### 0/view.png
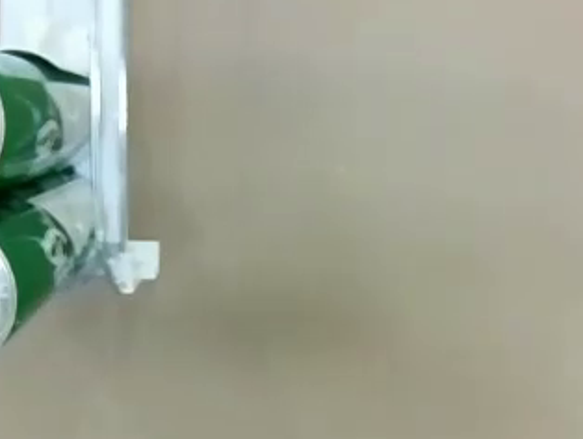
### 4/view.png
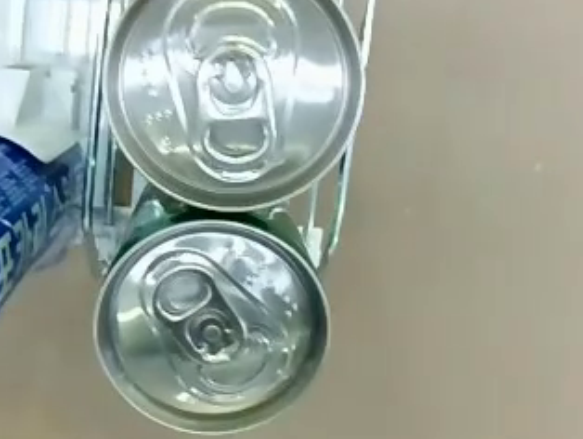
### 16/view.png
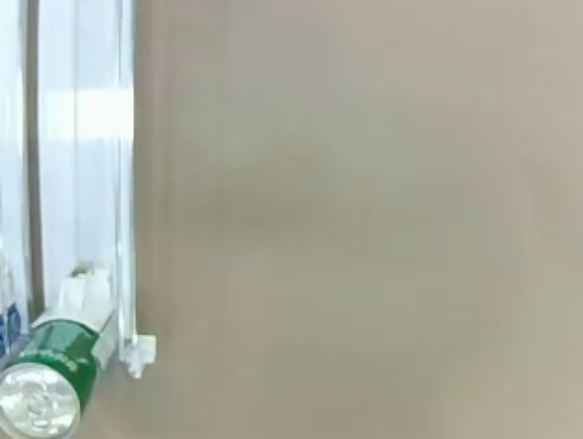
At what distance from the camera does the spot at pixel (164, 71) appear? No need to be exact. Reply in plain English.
The spot at pixel (164, 71) sits about 450 mm away.
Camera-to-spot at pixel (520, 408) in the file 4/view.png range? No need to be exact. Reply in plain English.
About 326 mm from the camera.
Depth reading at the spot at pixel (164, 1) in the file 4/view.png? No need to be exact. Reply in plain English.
It's about 126 mm away.
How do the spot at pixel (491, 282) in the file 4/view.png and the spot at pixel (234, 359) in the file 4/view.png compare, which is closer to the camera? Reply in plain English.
Closer: the spot at pixel (234, 359) in the file 4/view.png
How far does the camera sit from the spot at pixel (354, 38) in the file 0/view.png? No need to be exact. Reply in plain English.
The depth is 327 mm.
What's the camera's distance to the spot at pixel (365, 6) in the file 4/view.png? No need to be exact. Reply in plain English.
Somewhere near 266 mm.
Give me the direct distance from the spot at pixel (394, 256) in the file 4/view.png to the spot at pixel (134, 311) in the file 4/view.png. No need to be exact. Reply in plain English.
That's roughly 176 mm.
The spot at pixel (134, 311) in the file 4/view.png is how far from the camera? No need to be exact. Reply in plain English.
Estimated at 139 mm.
